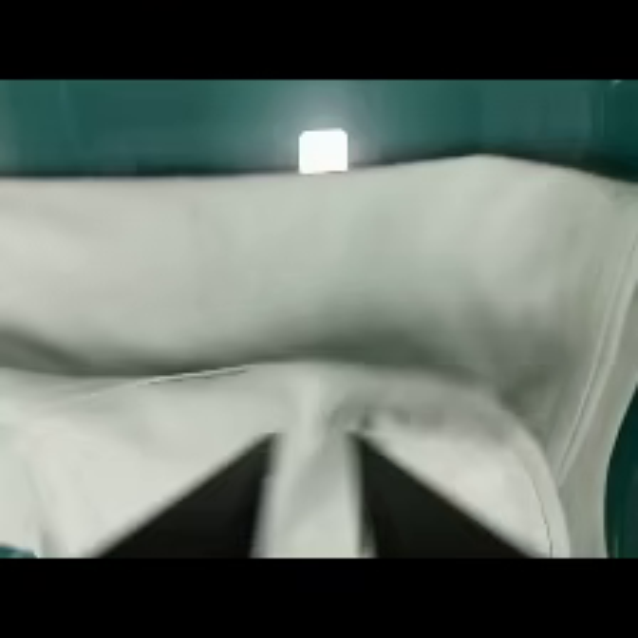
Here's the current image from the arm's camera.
> If you measured straight from the surface at (536,377) to the surface at (542,297) with a ruler, what would you get? [m] Return JSON.
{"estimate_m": 0.026}
> Less than 0.14 meters between the lens and the surface at (66,243)? Return JSON.
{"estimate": false}
> From the camera, how far is the surface at (388,528)? [m] Return JSON.
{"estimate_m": 0.115}
> Let me check the distance from the surface at (388,528) to the surface at (260,474). [m] Return JSON.
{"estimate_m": 0.035}
> Quick one: depth of the surface at (539,109)? [m] Return JSON.
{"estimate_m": 0.212}
> What's the depth of the surface at (536,377) in this frame? [m] Return JSON.
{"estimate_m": 0.212}
> Estimate the camera's range to the surface at (542,297). [m] Return JSON.
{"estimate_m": 0.204}
